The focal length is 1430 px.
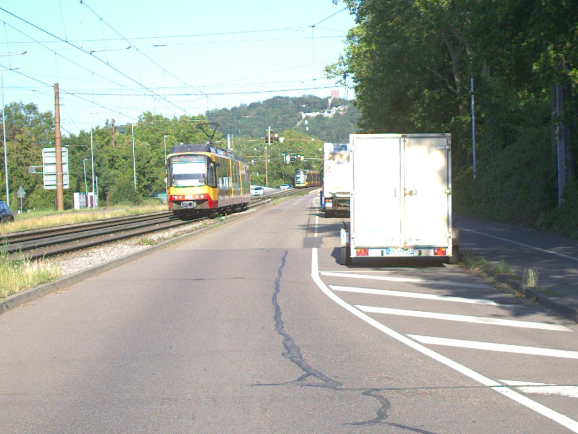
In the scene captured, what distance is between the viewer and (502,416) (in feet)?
31.3

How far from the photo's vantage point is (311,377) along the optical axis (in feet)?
38.2

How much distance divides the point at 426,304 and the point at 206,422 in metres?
9.83

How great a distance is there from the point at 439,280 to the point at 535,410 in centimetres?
1378

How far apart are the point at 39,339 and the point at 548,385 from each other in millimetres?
5970

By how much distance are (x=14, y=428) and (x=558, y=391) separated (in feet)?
13.3

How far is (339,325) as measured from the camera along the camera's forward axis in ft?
52.6

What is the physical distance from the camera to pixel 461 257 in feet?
93.5

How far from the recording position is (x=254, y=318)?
17.0 m

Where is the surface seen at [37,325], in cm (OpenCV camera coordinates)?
(-285, 122, 1629)

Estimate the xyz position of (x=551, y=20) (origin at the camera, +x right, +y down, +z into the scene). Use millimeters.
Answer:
(6440, -4767, 35066)

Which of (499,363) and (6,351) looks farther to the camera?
(6,351)

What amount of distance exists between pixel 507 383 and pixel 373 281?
12.2 meters

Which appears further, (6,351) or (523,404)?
(6,351)

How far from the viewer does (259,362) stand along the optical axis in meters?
12.7

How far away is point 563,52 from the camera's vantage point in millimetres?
34254

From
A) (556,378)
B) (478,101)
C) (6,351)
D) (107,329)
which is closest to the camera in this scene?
(556,378)

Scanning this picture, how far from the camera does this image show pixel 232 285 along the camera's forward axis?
22467 millimetres

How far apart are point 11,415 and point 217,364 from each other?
312 centimetres

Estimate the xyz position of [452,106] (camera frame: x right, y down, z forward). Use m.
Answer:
(7.62, -5.12, 66.71)

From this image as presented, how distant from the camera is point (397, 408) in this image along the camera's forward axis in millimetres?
9931

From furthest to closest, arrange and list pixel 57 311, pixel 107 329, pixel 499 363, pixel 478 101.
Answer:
pixel 478 101 > pixel 57 311 > pixel 107 329 > pixel 499 363

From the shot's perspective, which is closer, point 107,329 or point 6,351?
point 6,351
